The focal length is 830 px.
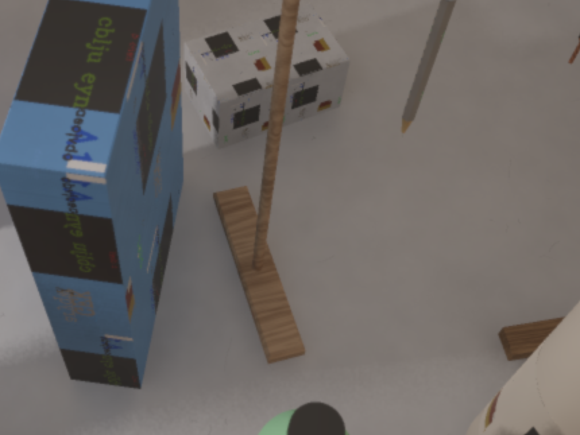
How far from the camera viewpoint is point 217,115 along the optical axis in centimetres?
71.1

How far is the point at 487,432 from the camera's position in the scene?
0.569m

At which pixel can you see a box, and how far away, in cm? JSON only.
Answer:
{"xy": [246, 76], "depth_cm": 71.3}

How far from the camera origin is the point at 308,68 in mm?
725

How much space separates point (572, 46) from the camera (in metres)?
0.859

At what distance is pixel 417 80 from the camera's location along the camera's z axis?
52.1 centimetres

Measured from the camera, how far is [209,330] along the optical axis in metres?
0.654

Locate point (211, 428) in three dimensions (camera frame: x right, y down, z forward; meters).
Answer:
(-0.059, 0.158, 0.612)

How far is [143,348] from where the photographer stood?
1.989 ft

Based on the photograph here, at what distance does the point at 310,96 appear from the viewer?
75.1cm

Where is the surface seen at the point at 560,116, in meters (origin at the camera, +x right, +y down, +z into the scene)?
(0.257, -0.096, 0.808)
